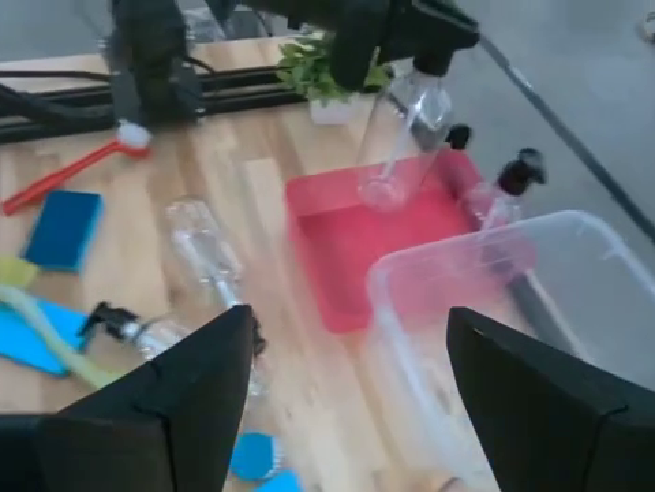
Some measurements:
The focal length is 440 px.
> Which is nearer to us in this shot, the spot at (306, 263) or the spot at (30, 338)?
the spot at (30, 338)
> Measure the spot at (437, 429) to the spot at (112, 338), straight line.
33.6 centimetres
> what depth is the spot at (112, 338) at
45.7 centimetres
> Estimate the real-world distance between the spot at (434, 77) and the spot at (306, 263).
25.7 centimetres
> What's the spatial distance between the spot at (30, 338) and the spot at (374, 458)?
36.7 centimetres
